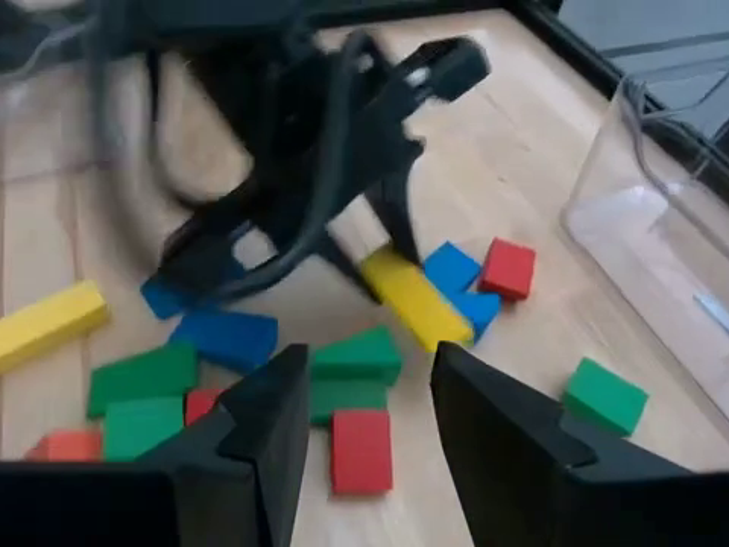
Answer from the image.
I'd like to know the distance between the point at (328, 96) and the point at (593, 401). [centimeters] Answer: Estimated: 21.3 cm.
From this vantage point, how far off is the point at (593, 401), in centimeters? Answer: Depth: 27.6 cm.
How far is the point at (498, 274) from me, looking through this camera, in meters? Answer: 0.321 m from the camera.
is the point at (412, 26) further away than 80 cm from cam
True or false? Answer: false
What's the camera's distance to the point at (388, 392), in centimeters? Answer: It's roughly 28.6 cm from the lens.
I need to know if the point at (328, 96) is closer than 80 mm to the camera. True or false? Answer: false
